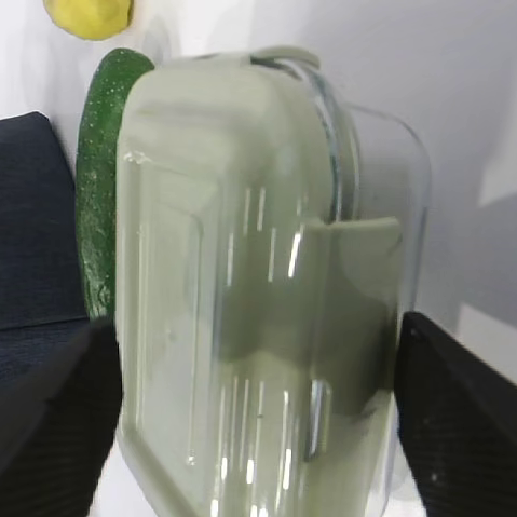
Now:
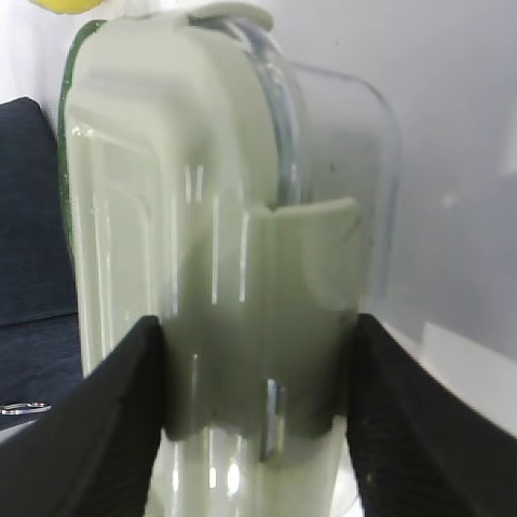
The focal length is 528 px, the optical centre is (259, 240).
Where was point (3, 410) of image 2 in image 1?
hidden
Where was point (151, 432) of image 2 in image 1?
on the gripper
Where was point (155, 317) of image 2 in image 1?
moved
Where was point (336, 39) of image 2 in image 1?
[345, 82]
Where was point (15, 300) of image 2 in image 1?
[22, 304]
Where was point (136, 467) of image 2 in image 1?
on the gripper
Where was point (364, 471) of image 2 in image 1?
on the gripper
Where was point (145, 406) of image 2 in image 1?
on the gripper
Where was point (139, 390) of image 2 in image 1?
on the gripper
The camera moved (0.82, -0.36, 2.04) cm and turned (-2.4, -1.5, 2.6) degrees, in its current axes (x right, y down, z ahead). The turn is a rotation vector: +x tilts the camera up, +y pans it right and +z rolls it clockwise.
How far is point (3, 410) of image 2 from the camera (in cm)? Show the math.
Match in image 1: hidden, so can't triangulate
Depth ~ 34.8 cm
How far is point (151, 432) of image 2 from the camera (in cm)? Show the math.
Match in image 1: it moves with the camera, so can't triangulate
Depth ~ 9.9 cm
